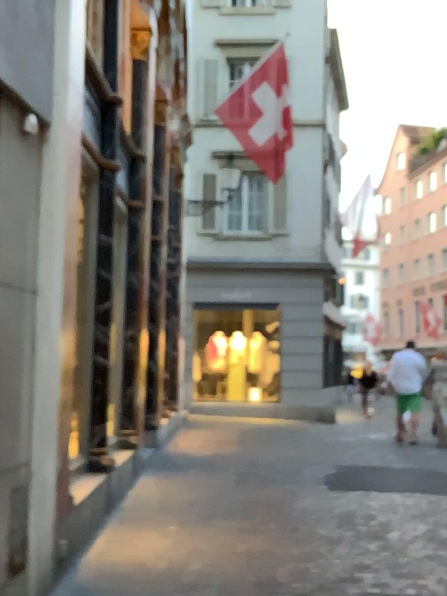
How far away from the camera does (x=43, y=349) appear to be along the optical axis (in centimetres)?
450

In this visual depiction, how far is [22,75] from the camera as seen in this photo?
4363mm

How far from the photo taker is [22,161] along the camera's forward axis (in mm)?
4360

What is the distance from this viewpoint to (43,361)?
14.8 ft

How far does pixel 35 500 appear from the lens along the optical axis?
454cm
